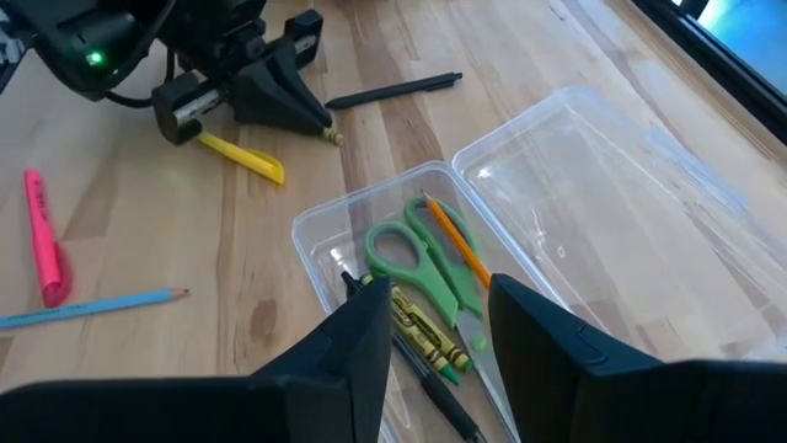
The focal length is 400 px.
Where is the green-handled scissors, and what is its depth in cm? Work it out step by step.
Position in the image: (440, 275)
Edge pixels: (389, 221), (456, 322)
Size in the image = sqrt((456 - 389)^2 + (322 - 221)^2) = 121 px
True size ≈ 8.8 cm
Depth = focal length * true size / size in the image = 400 * 8.8 / 121 = 29.1 cm
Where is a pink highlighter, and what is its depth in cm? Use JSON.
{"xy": [55, 277], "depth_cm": 26.6}
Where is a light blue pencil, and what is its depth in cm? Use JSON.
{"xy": [162, 295], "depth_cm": 27.0}
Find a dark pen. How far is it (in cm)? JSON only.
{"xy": [438, 393], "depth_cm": 23.1}
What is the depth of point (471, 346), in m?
0.252
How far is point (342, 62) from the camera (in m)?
0.432
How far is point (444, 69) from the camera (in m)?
0.428
